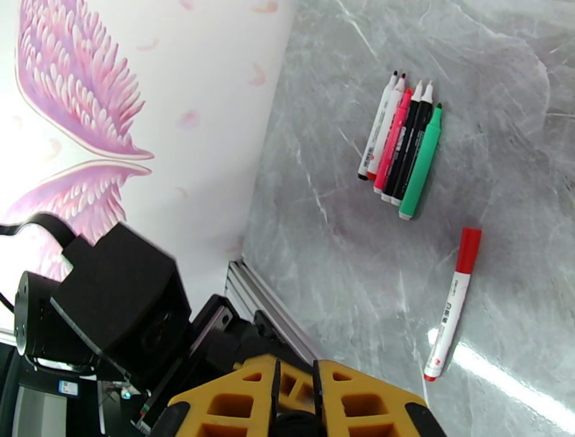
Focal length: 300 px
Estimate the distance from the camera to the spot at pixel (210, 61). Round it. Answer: 0.60 meters.
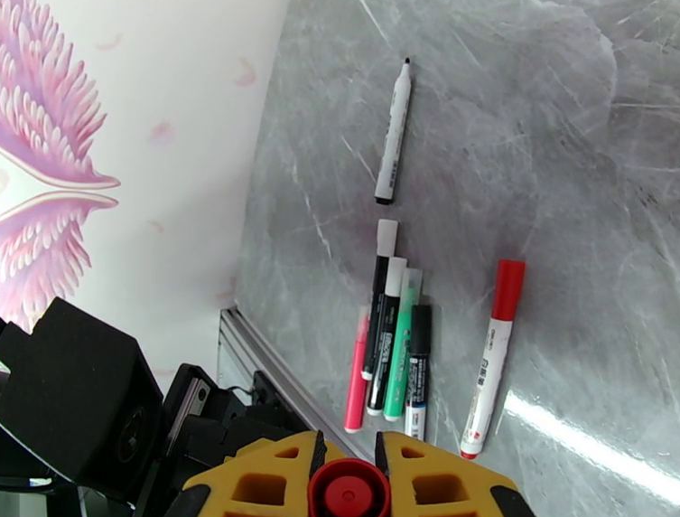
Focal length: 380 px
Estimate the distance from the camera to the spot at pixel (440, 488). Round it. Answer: 0.07 meters.
